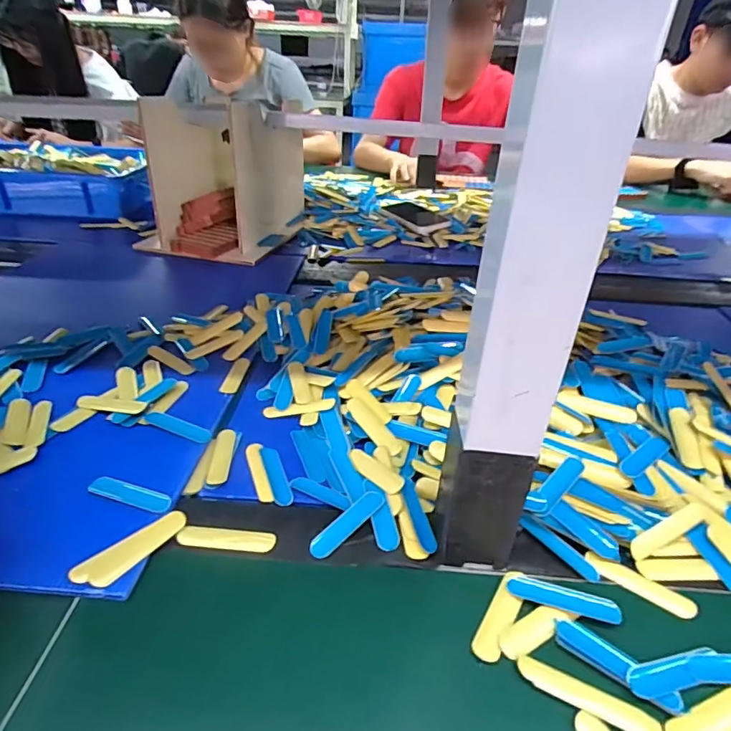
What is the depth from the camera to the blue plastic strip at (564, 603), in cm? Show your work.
Edge pixels: (506, 583), (622, 615)
Actual span parallel to the image plane ≈ 7.1 cm
Span in pixels = √((622 − 506)² + (615 − 583)²) = 120 px
Focal length ≈ 500 px
Distance from the camera = focal length × actual span / span in pixels = 500 × 7.1 / 120 = 29.6 cm
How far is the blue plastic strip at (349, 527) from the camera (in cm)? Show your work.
Edge pixels: (312, 556), (381, 492)
Actual span parallel to the image plane ≈ 6.4 cm
Span in pixels = √((381 − 312)² + (556 − 492)²) = 94 px
Distance from the camera = focal length × actual span / span in pixels = 500 × 6.4 / 94 = 34.0 cm
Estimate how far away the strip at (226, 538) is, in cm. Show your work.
Edge pixels: (176, 535), (275, 544)
Actual span parallel to the image plane ≈ 6.5 cm
Span in pixels = √((275 − 176)² + (544 − 535)²) = 99 px
Distance from the camera = focal length × actual span / span in pixels = 500 × 6.5 / 99 = 32.8 cm
